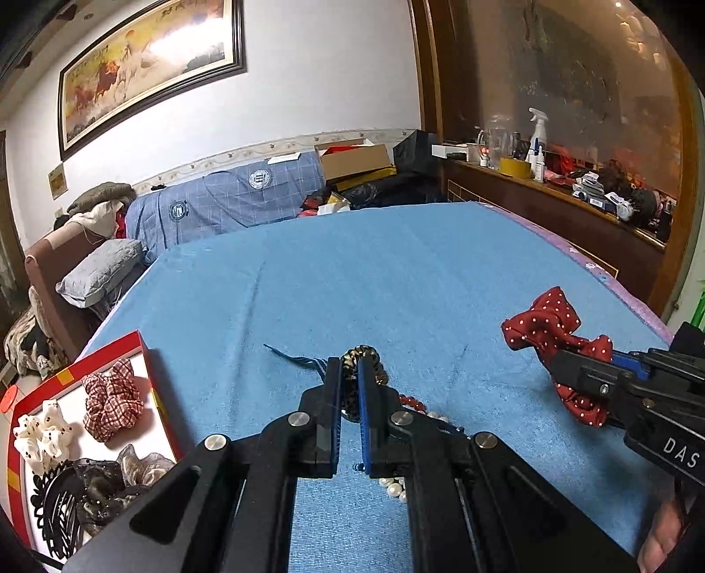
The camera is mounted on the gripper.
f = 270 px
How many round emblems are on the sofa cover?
Two emblems
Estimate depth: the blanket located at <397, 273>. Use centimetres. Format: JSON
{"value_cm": 37.3}
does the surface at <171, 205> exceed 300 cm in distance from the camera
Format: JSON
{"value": false}
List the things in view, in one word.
Scrunchies
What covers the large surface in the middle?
It is covered with a blue cloth.
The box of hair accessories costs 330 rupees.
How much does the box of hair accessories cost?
The box of hair accessories costs 330 rupees.
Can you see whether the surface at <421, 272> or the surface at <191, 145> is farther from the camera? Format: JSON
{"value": "surface at <191, 145>"}
